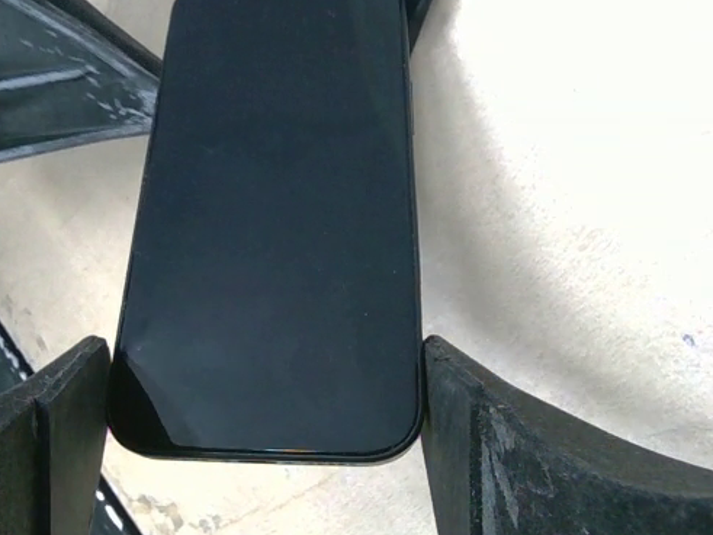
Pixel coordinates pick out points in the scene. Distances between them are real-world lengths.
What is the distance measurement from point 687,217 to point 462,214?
0.190 ft

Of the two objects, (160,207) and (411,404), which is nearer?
(411,404)

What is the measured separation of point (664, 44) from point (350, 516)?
0.570 feet

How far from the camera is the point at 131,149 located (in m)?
0.266

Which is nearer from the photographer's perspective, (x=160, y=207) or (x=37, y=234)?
(x=160, y=207)

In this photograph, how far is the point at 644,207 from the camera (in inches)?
6.85

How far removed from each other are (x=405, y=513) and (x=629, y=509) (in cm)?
16.1

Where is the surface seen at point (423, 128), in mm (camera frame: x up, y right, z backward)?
(43, 20, -201)

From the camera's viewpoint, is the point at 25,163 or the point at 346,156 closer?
the point at 346,156

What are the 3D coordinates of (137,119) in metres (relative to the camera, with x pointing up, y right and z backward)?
(0.050, -0.074, -0.206)

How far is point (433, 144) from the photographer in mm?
200

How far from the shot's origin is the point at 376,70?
0.170 m

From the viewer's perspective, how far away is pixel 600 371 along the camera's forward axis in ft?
0.596

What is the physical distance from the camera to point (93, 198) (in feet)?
0.921

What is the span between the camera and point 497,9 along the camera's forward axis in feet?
0.616

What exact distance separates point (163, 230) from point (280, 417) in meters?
0.055

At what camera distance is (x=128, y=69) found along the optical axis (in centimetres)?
19.8

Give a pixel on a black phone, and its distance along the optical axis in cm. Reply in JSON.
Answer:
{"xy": [275, 201], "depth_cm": 15.3}
